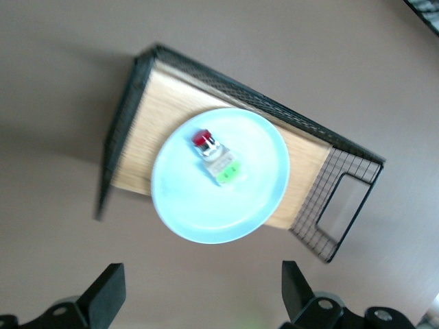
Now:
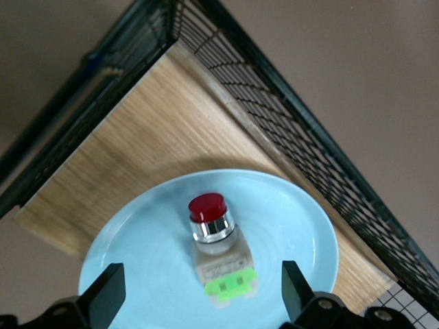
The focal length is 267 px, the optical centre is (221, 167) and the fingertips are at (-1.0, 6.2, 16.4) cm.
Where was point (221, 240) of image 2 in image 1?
[215, 151]
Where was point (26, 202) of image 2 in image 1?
[112, 171]
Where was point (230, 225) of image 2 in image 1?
[216, 142]
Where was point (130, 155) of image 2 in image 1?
[151, 127]
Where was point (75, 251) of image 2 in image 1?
[142, 190]
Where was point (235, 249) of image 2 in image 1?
[224, 153]
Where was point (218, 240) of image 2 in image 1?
[213, 152]
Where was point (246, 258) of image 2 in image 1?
[232, 156]
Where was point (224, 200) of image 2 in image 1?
[208, 130]
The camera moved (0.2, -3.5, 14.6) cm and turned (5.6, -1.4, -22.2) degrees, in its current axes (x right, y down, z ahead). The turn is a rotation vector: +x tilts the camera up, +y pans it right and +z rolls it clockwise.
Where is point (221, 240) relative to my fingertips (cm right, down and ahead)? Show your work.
Match in image 1: (215, 151)
Lens distortion: small
Corrected for the turn = (215, 151) rotated by (-5.6, 1.4, 22.2) degrees = (223, 177)
Disparity in y = 177 - 240 = -63 px
Pixels from centre = 177 - 167 = 10 px
Depth = (focal length * move down - pixels from centre * move ahead) / disparity = (267 * (-3.5) - 10 * 14.6) / (-63) = (-934.5 - 146) / (-63) = -1080.5 / (-63) = 17.2 cm
Right of the camera = (x - centre x) * depth / focal length = (221 - 221) * 17.2 / 267 = 0.0 cm
Down from the camera = (y - centre y) * depth / focal length = (240 - 167) * 17.2 / 267 = 4.7 cm
Offset = (right, down, depth) - fingertips = (0.0, 4.7, 17.2) - (-1.0, 6.2, 16.4) = (1.0, -1.5, 0.8) cm
Is that point where the fingertips would close? maybe
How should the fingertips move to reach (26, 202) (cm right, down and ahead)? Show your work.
Match in image 1: (112, 171)
Lens distortion: small
Corrected for the turn = (112, 171) rotated by (-5.6, 1.4, 22.2) degrees = (121, 156)
Disparity in x = 121 - 26 = 95 px
Pixels from centre = 121 - 221 = -100 px
Depth = (focal length * move right - pixels from centre * move ahead) / disparity = (267 * 0.2 - (-100) * 14.6) / 95 = (53.4 - (-1460)) / 95 = 1513.4 / 95 = 15.9 cm
Right of the camera ~ -11.8 cm
Down from the camera ~ 2.1 cm
Offset = (right, down, depth) - fingertips = (-11.8, 2.1, 15.9) - (-1.0, 6.2, 16.4) = (-10.8, -4.1, -0.5) cm
Is that point where the fingertips would close? no
